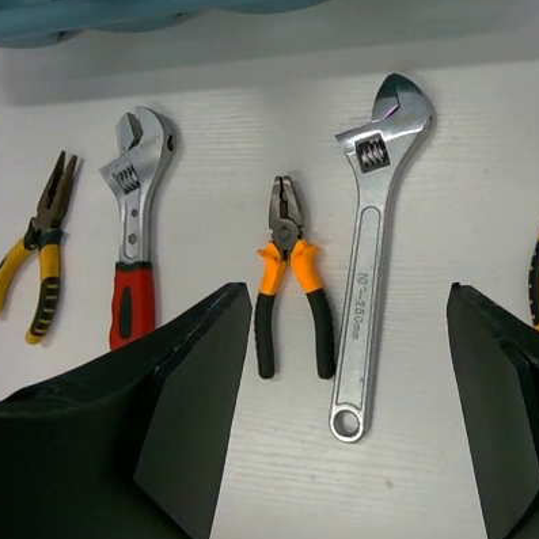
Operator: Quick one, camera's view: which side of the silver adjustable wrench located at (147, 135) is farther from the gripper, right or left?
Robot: left
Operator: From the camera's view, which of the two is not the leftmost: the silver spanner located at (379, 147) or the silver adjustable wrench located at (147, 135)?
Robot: the silver spanner
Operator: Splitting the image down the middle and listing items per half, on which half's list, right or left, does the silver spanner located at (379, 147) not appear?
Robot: left
